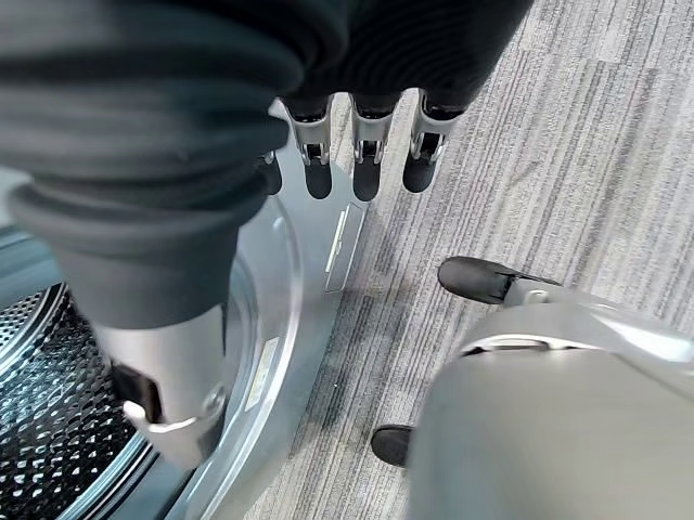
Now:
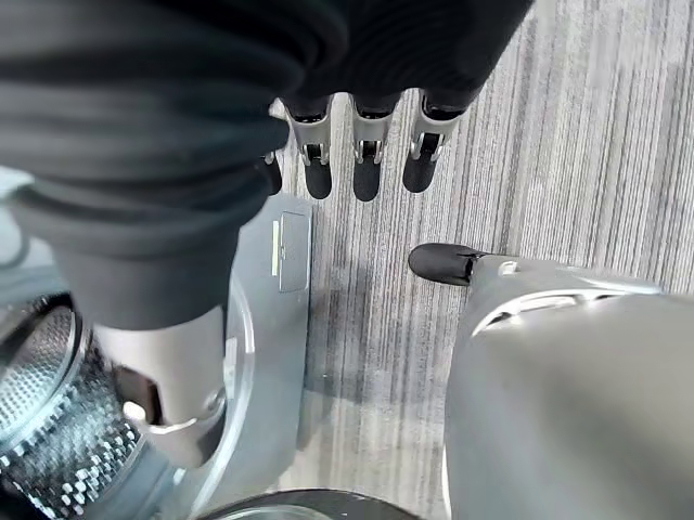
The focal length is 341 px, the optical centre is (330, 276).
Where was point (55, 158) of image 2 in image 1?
on the gripper
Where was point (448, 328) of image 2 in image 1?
hidden
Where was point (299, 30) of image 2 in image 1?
on the gripper
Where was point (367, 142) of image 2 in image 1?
on the gripper
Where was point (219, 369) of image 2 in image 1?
on the gripper
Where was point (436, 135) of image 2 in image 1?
on the gripper
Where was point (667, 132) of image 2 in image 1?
out of view
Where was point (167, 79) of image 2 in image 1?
on the gripper
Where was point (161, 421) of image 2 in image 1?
on the gripper
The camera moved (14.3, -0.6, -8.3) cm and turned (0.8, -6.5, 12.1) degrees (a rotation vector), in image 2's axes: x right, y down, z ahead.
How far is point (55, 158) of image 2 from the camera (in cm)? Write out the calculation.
Match in image 1: it moves with the camera, so can't triangulate
Estimated depth ~ 4.3 cm
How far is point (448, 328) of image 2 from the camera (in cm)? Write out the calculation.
Match in image 1: hidden, so can't triangulate
Estimated depth ~ 61.9 cm
